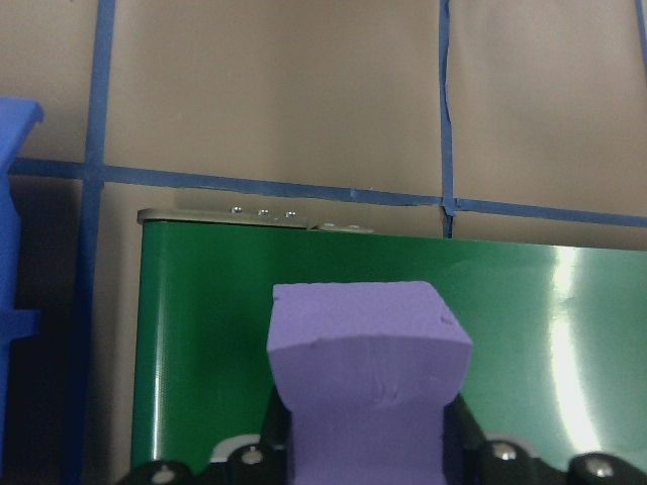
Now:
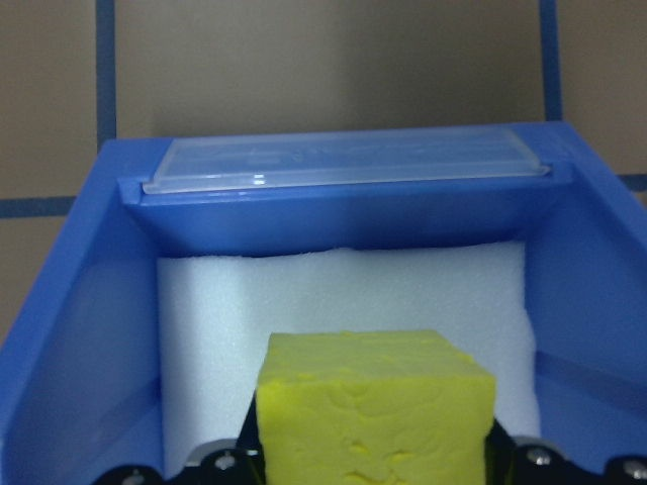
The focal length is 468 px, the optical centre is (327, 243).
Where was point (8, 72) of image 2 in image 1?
out of view
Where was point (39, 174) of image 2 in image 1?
out of view
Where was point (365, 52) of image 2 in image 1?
out of view
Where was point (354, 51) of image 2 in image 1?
out of view
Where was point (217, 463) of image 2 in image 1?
on the gripper
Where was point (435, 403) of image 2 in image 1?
moved
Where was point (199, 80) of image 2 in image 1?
out of view
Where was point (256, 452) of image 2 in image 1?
on the gripper
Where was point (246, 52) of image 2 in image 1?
out of view
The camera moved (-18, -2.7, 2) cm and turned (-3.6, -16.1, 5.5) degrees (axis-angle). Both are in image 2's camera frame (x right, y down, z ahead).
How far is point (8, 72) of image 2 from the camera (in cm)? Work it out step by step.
In image 1: out of view, so can't triangulate
Estimated depth ≈ 27.2 cm
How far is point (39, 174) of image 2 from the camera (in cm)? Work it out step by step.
In image 1: out of view, so can't triangulate
Estimated depth ≈ 26.9 cm
